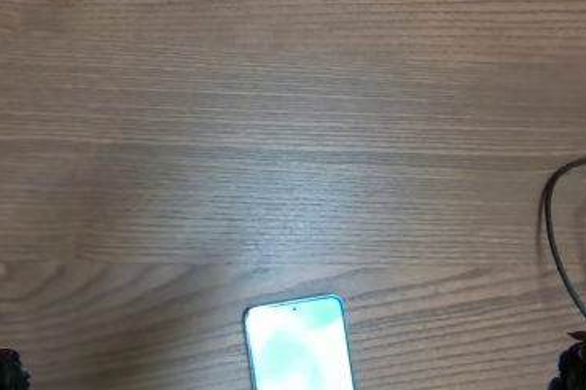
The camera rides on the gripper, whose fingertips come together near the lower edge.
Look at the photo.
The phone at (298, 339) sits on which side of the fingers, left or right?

Right

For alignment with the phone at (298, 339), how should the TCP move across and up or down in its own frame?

Right by 0.6in, down by 7.6in

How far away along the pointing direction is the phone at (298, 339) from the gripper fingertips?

Approximately 9.0in

